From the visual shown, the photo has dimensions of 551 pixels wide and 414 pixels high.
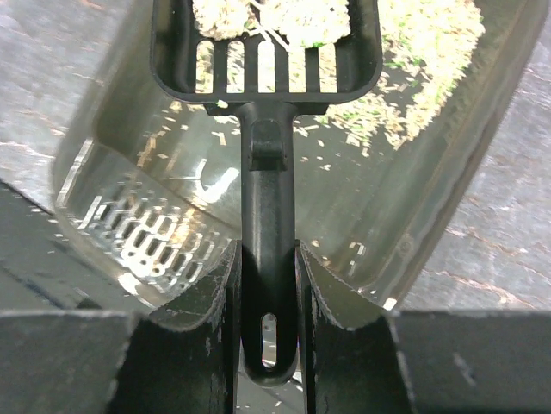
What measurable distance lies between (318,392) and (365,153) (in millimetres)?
240

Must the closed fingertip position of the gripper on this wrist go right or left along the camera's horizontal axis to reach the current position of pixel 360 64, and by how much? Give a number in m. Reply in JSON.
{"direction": "right", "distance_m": 0.044}

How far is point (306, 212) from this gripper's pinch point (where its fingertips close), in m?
0.144

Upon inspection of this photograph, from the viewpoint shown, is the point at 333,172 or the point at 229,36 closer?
the point at 229,36

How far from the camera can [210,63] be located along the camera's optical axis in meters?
0.172

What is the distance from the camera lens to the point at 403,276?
0.203m

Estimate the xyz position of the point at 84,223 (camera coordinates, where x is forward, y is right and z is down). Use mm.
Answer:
(223, -126, 11)

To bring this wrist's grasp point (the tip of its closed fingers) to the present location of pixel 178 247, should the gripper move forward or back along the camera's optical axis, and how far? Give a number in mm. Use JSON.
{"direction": "forward", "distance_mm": 73}

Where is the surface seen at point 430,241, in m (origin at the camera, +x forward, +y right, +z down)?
(0.209, 0.097, 0.021)

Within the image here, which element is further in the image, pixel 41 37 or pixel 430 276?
pixel 41 37

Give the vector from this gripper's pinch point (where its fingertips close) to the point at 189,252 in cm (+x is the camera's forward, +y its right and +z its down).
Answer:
(7.2, -5.3, 1.1)

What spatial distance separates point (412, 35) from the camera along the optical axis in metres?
0.290

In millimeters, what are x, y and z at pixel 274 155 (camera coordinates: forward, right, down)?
(130, 0, -20)

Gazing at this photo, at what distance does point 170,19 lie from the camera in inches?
6.23

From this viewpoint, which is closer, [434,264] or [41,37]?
[434,264]

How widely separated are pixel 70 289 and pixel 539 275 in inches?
15.88

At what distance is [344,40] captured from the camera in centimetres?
17.1

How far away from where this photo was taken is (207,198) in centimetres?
29.4

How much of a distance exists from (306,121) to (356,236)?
0.108 m

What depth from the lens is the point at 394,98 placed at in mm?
290

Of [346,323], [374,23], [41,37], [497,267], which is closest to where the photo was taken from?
[346,323]

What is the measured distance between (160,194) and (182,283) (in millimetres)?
61

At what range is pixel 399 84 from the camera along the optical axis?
29.1 centimetres

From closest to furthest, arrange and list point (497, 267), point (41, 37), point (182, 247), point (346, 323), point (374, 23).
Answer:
1. point (346, 323)
2. point (374, 23)
3. point (182, 247)
4. point (497, 267)
5. point (41, 37)

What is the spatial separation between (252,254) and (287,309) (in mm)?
25

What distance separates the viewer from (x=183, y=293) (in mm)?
92

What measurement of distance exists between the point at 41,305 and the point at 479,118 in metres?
0.401
